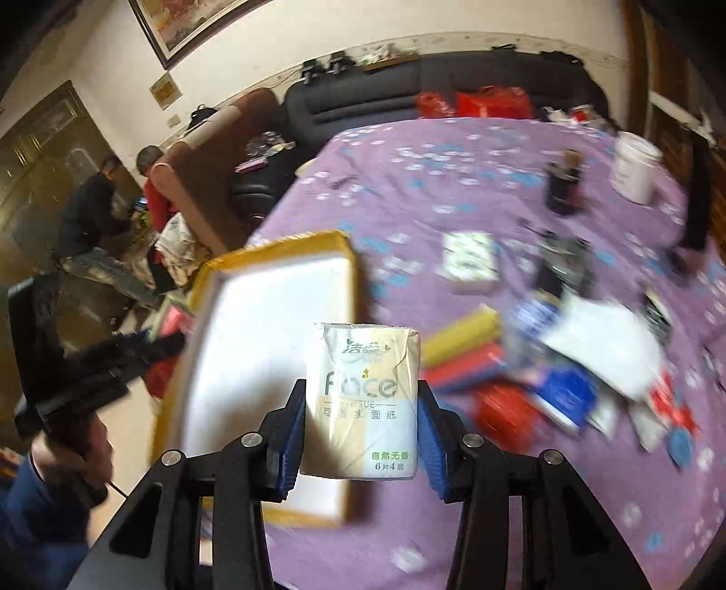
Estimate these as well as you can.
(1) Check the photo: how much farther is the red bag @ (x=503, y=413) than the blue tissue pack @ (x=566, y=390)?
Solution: Estimated 3 centimeters.
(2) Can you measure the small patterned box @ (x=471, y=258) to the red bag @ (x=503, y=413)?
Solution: Best guess: 17 centimeters.
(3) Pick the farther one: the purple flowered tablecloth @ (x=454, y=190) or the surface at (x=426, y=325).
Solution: The farther one is the purple flowered tablecloth @ (x=454, y=190).
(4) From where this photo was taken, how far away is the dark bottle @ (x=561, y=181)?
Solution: About 27 centimeters from the camera.
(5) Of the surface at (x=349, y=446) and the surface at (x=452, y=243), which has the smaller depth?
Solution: The surface at (x=349, y=446) is nearer the lens.
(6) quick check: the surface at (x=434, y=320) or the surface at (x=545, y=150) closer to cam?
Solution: The surface at (x=434, y=320), I think.
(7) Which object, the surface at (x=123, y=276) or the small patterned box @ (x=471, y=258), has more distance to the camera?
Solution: The surface at (x=123, y=276), I'd say.
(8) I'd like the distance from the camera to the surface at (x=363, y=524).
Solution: The depth is 19 centimeters.
